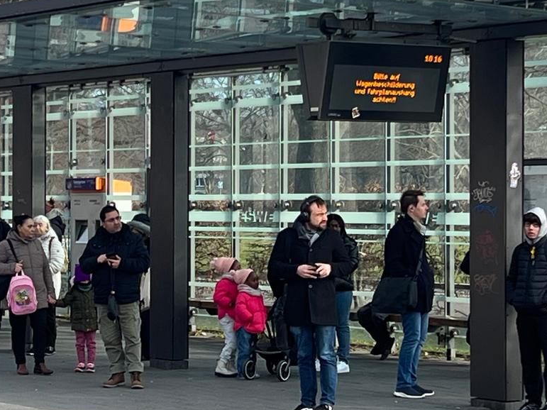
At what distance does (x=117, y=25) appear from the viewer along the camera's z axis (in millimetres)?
13179

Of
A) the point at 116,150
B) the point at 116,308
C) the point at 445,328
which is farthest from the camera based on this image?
the point at 116,150

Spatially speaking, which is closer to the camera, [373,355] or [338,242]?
[338,242]

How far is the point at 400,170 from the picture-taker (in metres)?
17.3

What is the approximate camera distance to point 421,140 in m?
17.1

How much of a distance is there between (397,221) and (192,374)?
276 centimetres

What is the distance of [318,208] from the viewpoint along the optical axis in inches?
465

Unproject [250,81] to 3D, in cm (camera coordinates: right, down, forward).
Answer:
(-28, -150, 1876)

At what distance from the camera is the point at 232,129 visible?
19085mm

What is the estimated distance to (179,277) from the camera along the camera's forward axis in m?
15.3

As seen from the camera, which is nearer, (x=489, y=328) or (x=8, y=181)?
(x=489, y=328)

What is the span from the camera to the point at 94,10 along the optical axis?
12419 mm

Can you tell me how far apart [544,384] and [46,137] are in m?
9.00

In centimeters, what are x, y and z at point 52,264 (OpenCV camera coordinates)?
(-227, 61, 1573)

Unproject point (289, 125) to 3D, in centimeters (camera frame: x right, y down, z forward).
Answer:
(19, -96, 1843)

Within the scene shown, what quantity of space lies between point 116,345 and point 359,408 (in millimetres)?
2479

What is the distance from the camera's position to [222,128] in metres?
19.2

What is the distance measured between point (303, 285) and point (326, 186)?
21.6 ft

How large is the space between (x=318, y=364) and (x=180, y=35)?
3452mm

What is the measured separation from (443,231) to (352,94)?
482cm

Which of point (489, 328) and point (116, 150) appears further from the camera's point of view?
point (116, 150)

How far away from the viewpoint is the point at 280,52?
14.3 meters

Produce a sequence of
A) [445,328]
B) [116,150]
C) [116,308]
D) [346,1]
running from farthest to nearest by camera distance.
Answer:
1. [116,150]
2. [445,328]
3. [116,308]
4. [346,1]
